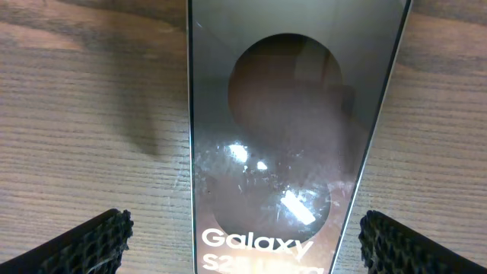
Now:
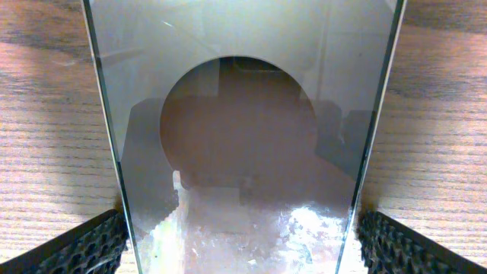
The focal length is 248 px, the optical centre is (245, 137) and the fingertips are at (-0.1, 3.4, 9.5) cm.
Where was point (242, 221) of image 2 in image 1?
[280, 163]
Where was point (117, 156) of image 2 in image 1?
[192, 100]
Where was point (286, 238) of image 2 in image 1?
[312, 179]
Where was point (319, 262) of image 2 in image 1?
[335, 202]
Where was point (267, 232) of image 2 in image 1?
[299, 173]
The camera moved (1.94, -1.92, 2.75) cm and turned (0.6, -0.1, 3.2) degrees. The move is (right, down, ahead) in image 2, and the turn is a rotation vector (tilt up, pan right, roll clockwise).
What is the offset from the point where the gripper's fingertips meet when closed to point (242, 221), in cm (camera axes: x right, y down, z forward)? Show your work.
Match in image 1: (280, 163)
Lens distortion: small
Corrected for the turn = (280, 163) rotated by (-0.6, 0.1, -3.2) degrees = (282, 164)
Disparity in y = 164 - 221 = -57 px
Pixels from centre = 164 - 137 = 27 px
Depth = (focal length × move down - pixels from centre × move ahead) / disparity = (248 × (-1.92) - 27 × 2.75) / (-57) = (-476.16 - 74.25) / (-57) = -550.41 / (-57) = 9.7 cm
Right of the camera = (x - centre x) × depth / focal length = (242 - 245) × 9.7 / 248 = -0.1 cm
Down from the camera = (y - centre y) × depth / focal length = (221 - 137) × 9.7 / 248 = 3.3 cm
From the fingertips = (right, down, depth) - fingertips = (-0.1, 3.3, 9.7) - (-0.1, 3.4, 9.5) = (0.0, -0.1, 0.2) cm
Is that point where the fingertips would close? yes
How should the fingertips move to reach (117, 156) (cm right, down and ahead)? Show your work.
Match in image 1: (192, 100)
Lens distortion: small
Corrected for the turn = (192, 100) rotated by (-0.6, 0.1, -3.2) degrees = (191, 106)
Disparity in x = 191 - 117 = 74 px
Pixels from centre = 191 - 245 = -54 px
Depth = (focal length × move right - pixels from centre × move ahead) / disparity = (248 × 1.94 - (-54) × 2.75) / 74 = (481.12 - (-148.5)) / 74 = 629.62 / 74 = 8.5 cm
Right of the camera = (x - centre x) × depth / focal length = (117 - 245) × 8.5 / 248 = -4.4 cm
Down from the camera = (y - centre y) × depth / focal length = (156 - 137) × 8.5 / 248 = 0.7 cm
From the fingertips = (right, down, depth) - fingertips = (-4.4, 0.7, 8.5) - (-0.1, 3.4, 9.5) = (-4.3, -2.7, -1.0) cm
Is that point where the fingertips would close? no
